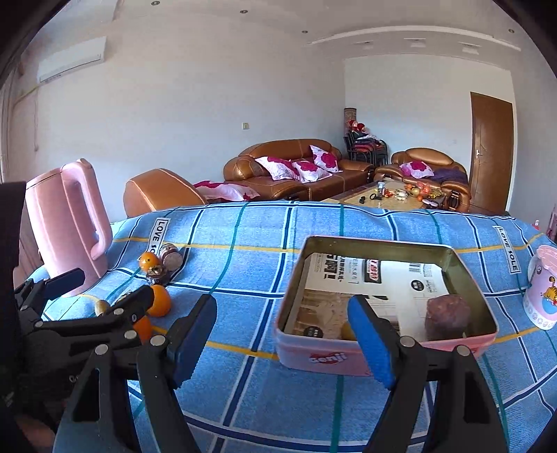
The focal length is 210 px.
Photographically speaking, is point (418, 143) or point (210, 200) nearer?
point (210, 200)

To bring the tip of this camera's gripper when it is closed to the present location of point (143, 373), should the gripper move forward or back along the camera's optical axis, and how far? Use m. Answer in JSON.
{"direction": "back", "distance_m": 0.077}

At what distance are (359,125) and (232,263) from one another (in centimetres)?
410.8

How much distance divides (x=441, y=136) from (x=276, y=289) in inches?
165.51

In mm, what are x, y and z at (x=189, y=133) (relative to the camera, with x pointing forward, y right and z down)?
(1993, -1005, -1164)

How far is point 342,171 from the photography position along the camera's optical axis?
112.44 inches

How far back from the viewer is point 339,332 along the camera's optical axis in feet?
0.611

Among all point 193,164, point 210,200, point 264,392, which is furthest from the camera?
point 193,164

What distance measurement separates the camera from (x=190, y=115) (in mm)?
1917

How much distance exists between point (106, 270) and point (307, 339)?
0.383 metres

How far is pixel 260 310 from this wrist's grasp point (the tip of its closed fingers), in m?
0.104

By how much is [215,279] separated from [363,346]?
0.229 meters

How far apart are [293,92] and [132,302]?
354.4cm

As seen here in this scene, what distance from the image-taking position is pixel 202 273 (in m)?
0.291

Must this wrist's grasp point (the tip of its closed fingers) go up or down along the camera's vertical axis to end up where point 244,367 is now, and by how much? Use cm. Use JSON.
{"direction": "down", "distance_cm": 7.3}

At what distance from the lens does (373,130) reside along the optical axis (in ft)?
11.695

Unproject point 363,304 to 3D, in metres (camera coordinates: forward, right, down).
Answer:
(0.100, 0.042, 0.033)

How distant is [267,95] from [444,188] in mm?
2770

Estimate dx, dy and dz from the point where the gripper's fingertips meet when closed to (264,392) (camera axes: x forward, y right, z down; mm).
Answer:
(7, -14, 83)

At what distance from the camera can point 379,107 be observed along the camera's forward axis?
326.7cm

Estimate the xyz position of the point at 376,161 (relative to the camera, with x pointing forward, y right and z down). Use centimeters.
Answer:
(332.6, 168.2, -137.2)

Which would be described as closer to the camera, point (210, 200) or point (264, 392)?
point (264, 392)

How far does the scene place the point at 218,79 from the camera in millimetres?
1957

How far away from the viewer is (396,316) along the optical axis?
191 mm

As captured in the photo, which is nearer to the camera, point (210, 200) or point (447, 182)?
point (210, 200)

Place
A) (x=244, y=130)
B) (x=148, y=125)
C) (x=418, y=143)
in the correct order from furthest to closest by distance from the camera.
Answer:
(x=418, y=143)
(x=244, y=130)
(x=148, y=125)

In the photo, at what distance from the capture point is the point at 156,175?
105.2cm
